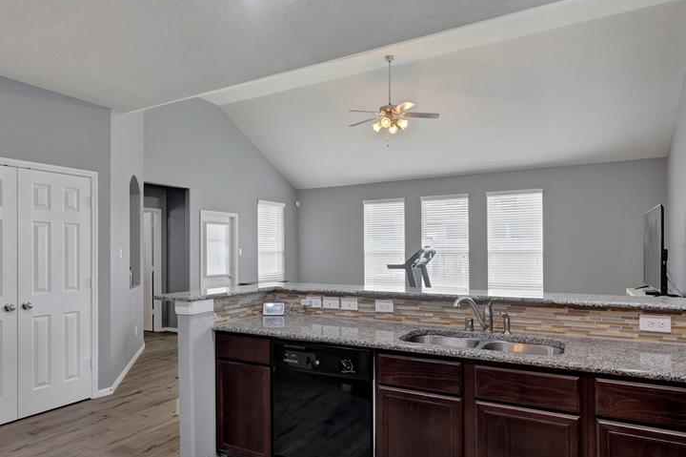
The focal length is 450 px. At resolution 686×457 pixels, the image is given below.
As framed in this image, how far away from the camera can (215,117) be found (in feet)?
23.8

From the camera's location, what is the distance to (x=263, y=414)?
2540 mm

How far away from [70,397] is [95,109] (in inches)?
104

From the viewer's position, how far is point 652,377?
1.71 m

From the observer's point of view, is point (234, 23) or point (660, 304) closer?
point (660, 304)

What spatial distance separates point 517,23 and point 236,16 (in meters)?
3.43

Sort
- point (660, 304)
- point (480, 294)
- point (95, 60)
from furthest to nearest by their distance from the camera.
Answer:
point (95, 60) → point (480, 294) → point (660, 304)

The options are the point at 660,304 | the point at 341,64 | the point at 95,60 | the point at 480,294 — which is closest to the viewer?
the point at 660,304

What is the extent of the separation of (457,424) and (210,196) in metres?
5.86

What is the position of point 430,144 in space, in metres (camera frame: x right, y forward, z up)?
(1.34, 7.16, 1.29)

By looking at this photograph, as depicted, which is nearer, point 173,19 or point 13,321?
point 173,19

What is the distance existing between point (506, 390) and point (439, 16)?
2069mm

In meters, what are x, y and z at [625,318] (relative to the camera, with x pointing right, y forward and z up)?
(1.38, 2.26, -0.45)

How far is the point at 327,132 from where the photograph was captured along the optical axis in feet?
24.0

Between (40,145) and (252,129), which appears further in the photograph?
(252,129)

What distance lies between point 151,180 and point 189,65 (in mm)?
3155

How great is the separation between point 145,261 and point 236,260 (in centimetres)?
147

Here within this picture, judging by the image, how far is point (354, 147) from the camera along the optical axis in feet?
24.9

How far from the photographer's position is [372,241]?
8.70 metres

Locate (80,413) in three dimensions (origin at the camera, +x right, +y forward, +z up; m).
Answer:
(-2.23, 3.59, -1.57)

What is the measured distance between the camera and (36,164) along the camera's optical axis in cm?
362

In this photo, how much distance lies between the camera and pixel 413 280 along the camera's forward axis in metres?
7.15

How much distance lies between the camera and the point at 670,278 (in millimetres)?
5641
